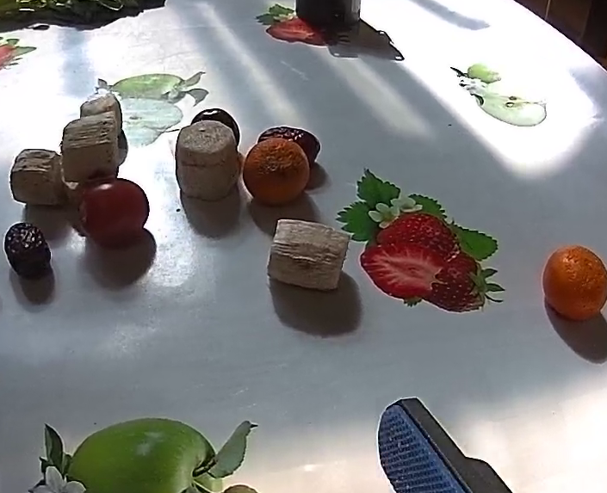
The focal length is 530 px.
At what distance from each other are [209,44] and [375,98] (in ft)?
0.45

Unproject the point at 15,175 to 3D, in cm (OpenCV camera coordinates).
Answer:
(-13.4, -3.5, 22.1)

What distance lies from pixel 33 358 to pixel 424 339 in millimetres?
156

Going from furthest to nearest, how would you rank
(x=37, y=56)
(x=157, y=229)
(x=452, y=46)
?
(x=452, y=46) > (x=37, y=56) > (x=157, y=229)

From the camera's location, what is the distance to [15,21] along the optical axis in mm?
418

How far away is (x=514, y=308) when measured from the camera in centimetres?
22.6

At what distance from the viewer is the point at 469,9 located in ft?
1.43

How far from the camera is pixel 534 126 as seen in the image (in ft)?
1.08

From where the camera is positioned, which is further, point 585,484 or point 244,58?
point 244,58

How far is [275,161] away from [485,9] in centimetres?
31.2

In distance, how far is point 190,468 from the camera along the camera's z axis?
16.3 cm

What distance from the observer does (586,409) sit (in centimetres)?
19.2

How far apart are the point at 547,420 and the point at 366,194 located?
14.1cm

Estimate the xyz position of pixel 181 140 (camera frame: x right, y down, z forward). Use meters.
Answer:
(-0.056, -0.050, 0.240)

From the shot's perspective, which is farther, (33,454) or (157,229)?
(157,229)

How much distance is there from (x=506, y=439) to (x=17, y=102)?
341 mm

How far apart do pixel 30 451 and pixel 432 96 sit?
0.32 m

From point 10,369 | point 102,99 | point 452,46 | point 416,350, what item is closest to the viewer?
point 10,369

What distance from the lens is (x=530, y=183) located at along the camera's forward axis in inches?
11.46

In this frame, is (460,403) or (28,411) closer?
(28,411)

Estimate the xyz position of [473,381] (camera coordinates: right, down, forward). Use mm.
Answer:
(69, 52, 198)

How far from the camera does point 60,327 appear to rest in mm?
194

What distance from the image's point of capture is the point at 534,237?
26.0 centimetres
